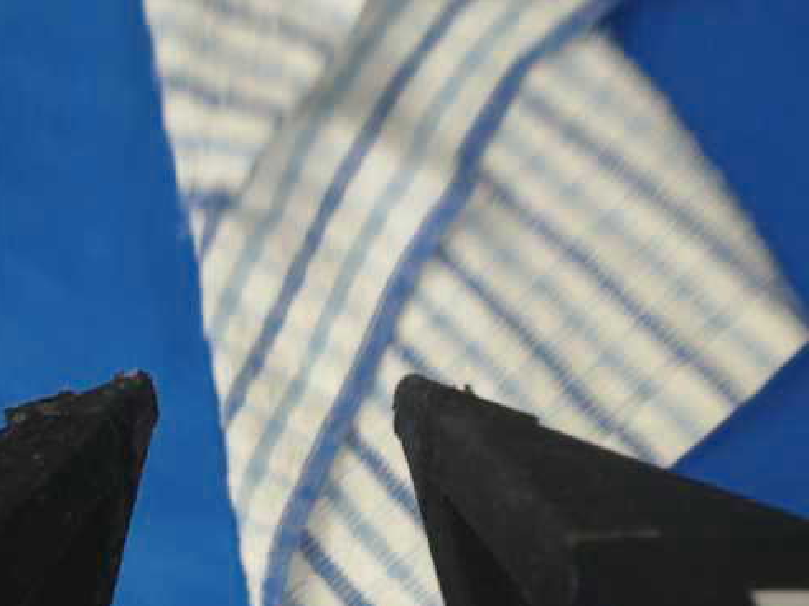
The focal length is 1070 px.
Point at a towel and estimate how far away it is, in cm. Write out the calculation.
Position in the image: (434, 177)
Edge pixels: (208, 340), (761, 244)
Apparent span = √((761 - 208)² + (340 - 244)²) = 561 px
Physical span ≈ 15.3 cm
Distance = focal length × physical span / apparent span = 1070 × 15.3 / 561 = 29.2 cm
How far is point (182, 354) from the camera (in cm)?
29.2
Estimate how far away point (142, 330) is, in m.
0.294
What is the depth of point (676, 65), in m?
0.312
